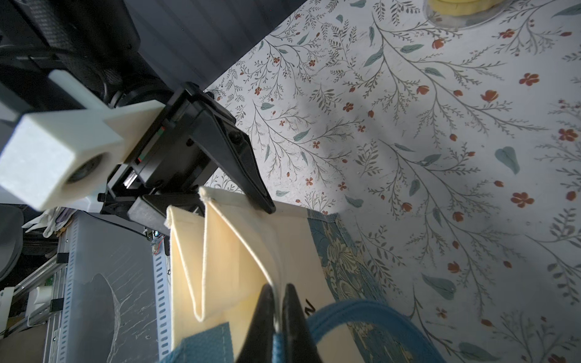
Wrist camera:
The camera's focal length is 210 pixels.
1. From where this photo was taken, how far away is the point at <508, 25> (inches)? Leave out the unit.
11.3
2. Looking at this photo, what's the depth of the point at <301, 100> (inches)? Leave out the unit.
15.7
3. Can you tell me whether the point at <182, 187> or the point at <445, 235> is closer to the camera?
point at <182, 187>
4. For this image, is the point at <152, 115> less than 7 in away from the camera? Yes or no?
yes
